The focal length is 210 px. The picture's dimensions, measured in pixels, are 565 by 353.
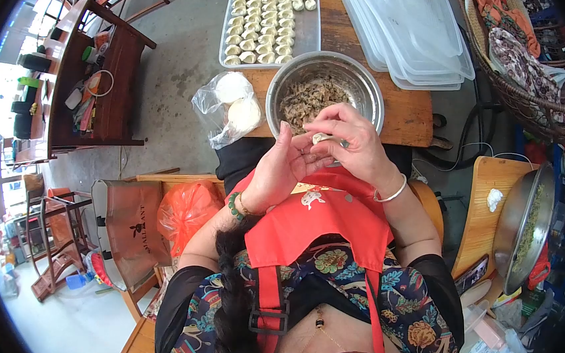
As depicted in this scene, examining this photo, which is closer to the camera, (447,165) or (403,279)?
(403,279)

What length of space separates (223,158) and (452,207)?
1490mm

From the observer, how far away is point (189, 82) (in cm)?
102.9

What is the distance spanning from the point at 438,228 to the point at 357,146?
1.513 feet

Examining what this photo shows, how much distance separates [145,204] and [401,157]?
82.9 centimetres

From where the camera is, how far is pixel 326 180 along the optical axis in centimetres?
46.4

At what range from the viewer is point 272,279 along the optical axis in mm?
214

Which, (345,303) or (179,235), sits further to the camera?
(179,235)

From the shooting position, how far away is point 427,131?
46.3 centimetres

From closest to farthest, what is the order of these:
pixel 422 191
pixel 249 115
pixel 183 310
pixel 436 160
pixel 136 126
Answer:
pixel 183 310
pixel 249 115
pixel 422 191
pixel 436 160
pixel 136 126

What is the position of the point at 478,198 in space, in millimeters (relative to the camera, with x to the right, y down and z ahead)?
(457, 56, 309)

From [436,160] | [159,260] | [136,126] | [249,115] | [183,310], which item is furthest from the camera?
[136,126]

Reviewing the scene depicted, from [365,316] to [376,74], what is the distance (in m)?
0.53

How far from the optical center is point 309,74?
44.0cm

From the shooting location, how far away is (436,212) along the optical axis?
0.46 meters

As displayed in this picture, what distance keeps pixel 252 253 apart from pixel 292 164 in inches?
5.66

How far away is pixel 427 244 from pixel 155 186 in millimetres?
802

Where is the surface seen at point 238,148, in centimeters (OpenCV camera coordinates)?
(-11.4, -7.2, 51.5)

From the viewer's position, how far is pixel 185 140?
1065mm

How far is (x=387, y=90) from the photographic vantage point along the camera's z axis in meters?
0.45

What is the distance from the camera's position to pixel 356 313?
17.5cm

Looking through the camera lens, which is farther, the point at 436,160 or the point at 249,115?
the point at 436,160

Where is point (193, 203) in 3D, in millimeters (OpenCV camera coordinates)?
(-261, 79, 554)
